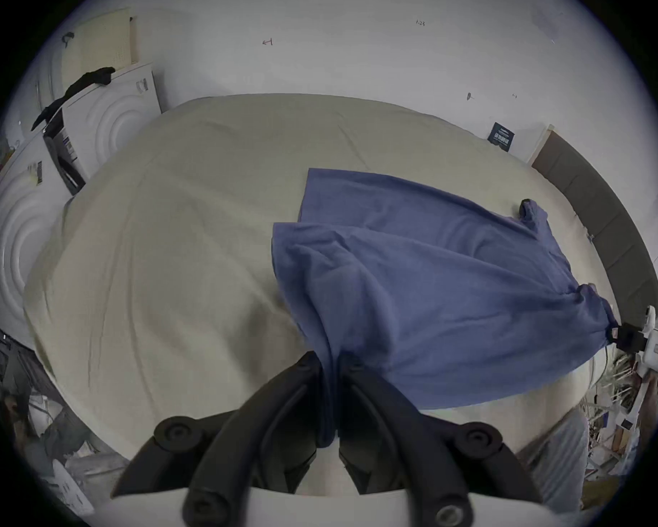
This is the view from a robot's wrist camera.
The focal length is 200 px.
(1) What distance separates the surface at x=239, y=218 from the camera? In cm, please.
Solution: around 23.6 cm
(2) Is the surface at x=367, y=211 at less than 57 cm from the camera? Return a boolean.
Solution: true
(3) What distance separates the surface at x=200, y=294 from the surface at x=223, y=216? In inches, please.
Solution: around 4.2 in
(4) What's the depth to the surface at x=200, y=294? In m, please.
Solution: around 0.182 m
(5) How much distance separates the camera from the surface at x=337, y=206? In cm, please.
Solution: around 24.9 cm
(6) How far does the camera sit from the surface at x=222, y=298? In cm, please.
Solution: around 18.2 cm
